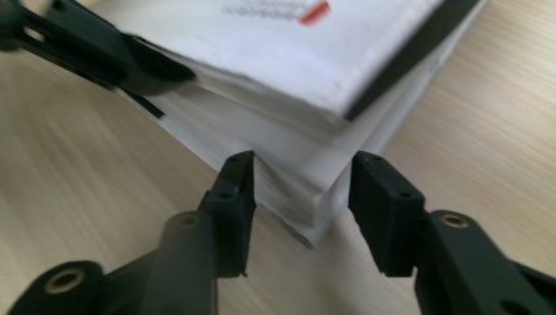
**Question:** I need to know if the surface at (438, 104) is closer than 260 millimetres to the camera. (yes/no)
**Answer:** Yes

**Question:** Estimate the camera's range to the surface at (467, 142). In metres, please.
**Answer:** 0.144 metres or so.

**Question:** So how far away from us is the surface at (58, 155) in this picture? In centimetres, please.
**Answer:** Around 14.1 centimetres.

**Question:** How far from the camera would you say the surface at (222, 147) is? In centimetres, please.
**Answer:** Depth: 12.4 centimetres.

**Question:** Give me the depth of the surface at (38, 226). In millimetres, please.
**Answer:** The surface at (38, 226) sits about 126 millimetres away.

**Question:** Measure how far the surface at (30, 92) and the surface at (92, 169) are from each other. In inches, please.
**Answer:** I get 2.6 inches.

